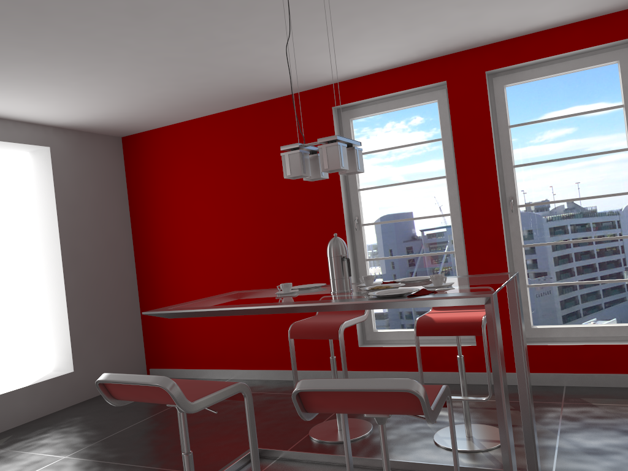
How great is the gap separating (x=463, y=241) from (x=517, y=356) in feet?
6.19

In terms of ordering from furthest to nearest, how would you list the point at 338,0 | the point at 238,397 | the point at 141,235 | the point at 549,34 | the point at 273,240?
1. the point at 141,235
2. the point at 273,240
3. the point at 549,34
4. the point at 338,0
5. the point at 238,397

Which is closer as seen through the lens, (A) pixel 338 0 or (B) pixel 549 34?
(A) pixel 338 0

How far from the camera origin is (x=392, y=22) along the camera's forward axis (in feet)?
11.5

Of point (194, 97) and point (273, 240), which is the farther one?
point (273, 240)

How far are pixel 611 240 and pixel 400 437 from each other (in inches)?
82.9

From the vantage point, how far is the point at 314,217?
486 centimetres

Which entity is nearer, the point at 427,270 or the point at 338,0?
the point at 338,0

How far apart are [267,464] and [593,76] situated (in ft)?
11.4

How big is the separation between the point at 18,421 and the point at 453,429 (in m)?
4.09

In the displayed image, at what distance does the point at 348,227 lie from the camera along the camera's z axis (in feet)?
15.7

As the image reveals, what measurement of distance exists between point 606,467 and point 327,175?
2.00m

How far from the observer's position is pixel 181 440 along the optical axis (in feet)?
7.78

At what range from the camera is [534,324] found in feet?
13.7

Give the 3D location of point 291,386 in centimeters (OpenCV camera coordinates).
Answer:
(-20, 134, 481)

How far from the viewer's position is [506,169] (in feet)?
13.8

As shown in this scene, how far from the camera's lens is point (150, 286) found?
5.78 m

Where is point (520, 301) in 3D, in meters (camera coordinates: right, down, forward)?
(1.01, 0.32, 2.64)

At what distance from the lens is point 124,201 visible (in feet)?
19.1

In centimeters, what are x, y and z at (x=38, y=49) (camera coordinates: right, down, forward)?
(-167, -113, 330)

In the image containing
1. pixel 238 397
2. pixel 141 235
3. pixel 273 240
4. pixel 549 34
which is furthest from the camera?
pixel 141 235

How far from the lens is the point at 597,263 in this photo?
13.1ft

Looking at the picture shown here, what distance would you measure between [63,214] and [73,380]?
5.07 feet
